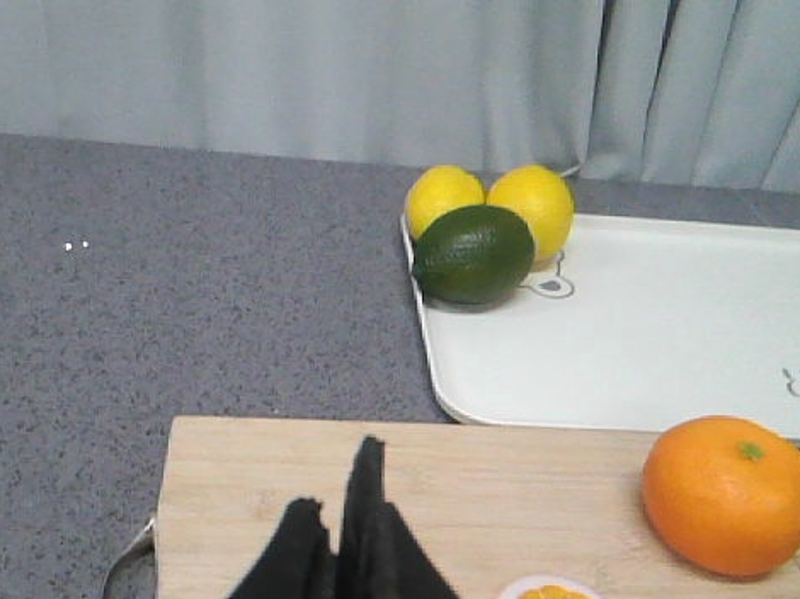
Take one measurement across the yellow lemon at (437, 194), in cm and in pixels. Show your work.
Physical size ≈ 5.6 cm
Endpoints: (406, 212), (473, 176)
Size in the image = √((473 - 406)² + (212 - 176)²) = 76 px
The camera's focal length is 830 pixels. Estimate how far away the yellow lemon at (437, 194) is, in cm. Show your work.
Depth = focal length × physical size / size in the image = 830 × 5.6 / 76 = 61.2 cm
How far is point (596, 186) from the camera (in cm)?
76.6
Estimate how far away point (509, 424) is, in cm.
45.6
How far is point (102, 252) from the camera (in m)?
0.578
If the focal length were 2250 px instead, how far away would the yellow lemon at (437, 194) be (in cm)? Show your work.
Depth = focal length × physical size / size in the image = 2250 × 5.6 / 76 = 165.8 cm
